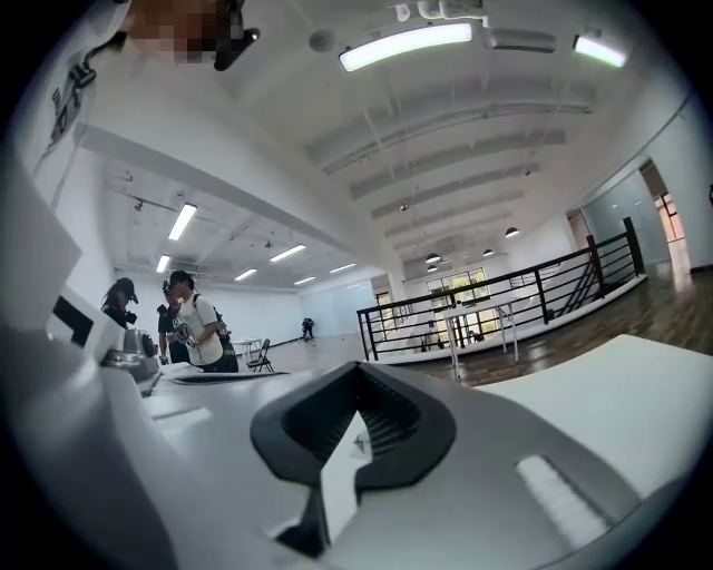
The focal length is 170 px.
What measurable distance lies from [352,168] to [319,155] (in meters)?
0.755

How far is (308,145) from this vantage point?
1911 millimetres

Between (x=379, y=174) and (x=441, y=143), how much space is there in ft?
4.180

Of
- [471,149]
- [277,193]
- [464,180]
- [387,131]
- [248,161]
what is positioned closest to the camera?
[248,161]

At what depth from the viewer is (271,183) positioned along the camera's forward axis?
1378 mm

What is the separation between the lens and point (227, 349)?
1.321m

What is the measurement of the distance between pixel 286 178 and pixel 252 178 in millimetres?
501

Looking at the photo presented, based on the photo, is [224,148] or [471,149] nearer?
[224,148]

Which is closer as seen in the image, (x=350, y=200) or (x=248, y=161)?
(x=248, y=161)

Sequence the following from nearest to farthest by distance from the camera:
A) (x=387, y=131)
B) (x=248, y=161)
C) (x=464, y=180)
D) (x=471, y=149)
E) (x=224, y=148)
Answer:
(x=224, y=148) < (x=248, y=161) < (x=387, y=131) < (x=471, y=149) < (x=464, y=180)

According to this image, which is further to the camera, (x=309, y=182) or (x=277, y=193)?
(x=309, y=182)

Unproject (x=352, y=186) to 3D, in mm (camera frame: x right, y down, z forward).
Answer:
(-124, -1972, 3164)

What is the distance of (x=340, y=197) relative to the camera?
2.843 metres

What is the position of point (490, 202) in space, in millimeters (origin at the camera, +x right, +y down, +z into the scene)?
(3925, -2407, 3968)

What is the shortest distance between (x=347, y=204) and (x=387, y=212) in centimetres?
157.3

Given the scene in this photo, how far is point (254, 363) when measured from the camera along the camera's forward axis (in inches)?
91.73

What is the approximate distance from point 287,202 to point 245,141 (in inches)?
28.81

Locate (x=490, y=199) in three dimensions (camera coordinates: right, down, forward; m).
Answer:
(3.951, -2.490, 3.978)

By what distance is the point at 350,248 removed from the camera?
294.7cm

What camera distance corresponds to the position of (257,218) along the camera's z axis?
10.378 ft

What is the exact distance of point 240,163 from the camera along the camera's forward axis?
1.058 metres

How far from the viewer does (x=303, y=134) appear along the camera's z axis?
5.624 feet

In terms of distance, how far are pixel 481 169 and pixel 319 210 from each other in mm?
3875
